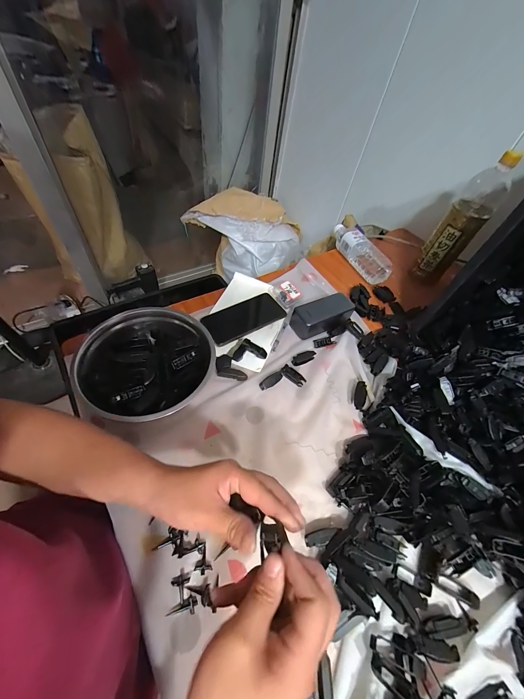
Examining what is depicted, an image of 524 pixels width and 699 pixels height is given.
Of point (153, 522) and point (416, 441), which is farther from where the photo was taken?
point (416, 441)

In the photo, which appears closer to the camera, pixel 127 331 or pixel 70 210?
pixel 127 331

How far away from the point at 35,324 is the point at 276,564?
135.0 centimetres

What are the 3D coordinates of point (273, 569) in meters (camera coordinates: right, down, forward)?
(0.008, 0.159, 0.194)

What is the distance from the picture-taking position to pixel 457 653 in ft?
0.967

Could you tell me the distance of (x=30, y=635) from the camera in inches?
6.66

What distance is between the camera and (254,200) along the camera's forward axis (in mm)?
1065

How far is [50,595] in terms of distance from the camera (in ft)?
0.635

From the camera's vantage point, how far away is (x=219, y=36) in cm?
88.5

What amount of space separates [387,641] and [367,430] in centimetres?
24.2

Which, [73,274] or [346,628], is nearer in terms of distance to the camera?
[346,628]

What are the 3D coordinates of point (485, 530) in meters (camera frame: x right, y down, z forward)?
(0.307, 0.249, 0.370)

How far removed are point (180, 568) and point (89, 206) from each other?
1.158m

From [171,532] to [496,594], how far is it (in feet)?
1.393

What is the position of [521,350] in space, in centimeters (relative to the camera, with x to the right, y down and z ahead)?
(45.4, 0.2, 47.1)

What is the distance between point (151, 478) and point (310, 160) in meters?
1.375

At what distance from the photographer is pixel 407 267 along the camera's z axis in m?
0.743

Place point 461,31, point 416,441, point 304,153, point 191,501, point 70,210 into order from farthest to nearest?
1. point 304,153
2. point 70,210
3. point 461,31
4. point 416,441
5. point 191,501

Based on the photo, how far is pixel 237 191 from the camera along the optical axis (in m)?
1.100

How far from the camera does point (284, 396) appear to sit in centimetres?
47.0

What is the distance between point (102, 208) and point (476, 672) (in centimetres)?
139.6

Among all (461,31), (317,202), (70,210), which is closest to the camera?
(461,31)

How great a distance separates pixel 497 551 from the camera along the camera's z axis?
344 millimetres
